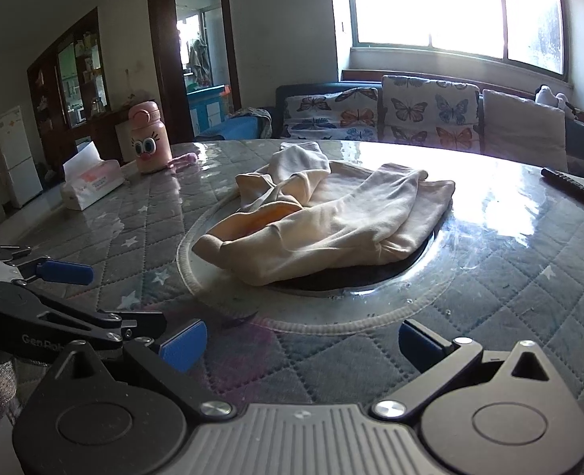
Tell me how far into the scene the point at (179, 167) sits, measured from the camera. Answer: It's about 22.3 inches away.
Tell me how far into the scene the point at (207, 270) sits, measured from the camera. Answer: It's about 10.7 inches away.
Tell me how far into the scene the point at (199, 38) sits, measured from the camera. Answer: It's about 133.9 inches away.
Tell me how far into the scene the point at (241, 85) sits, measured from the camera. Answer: It's about 81.4 inches away.
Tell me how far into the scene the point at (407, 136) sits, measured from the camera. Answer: It's about 62.0 inches away.
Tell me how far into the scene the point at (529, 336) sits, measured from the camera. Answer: It's about 6.3 inches away.
